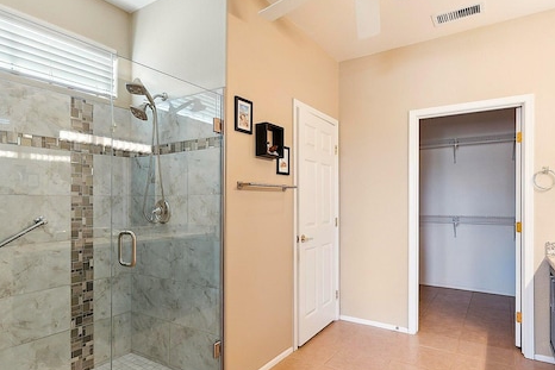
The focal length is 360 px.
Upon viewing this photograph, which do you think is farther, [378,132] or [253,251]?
[378,132]

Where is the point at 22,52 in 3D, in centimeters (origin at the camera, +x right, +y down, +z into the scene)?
(-168, -87, 239)

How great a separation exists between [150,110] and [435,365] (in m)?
2.87

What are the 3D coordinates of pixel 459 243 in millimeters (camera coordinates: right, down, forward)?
(2551, 827, 5000)

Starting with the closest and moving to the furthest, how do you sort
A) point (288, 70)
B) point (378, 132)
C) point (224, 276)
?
point (224, 276), point (288, 70), point (378, 132)

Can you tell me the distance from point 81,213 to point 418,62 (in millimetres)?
3211

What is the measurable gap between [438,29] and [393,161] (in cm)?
121

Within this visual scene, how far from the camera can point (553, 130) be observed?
289 cm

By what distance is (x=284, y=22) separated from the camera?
9.99 ft

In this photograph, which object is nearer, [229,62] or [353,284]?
[229,62]

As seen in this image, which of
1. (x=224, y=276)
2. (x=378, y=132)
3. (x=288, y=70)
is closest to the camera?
(x=224, y=276)

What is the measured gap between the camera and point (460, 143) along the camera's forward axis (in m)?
4.98

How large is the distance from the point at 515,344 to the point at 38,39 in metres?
4.45

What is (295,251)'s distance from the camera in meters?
3.09

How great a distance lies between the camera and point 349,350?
9.94 ft

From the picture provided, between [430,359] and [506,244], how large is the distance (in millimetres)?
2668

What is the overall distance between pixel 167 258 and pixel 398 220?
7.19 ft

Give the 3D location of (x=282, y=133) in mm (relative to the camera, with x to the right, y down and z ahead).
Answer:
(43, -405, 2885)

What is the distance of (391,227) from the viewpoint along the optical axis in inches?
139

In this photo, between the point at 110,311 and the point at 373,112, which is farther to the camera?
the point at 373,112

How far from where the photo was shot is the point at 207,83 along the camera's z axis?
8.22 feet

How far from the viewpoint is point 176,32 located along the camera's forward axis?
2.71 metres

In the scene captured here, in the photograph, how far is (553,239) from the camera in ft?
9.36
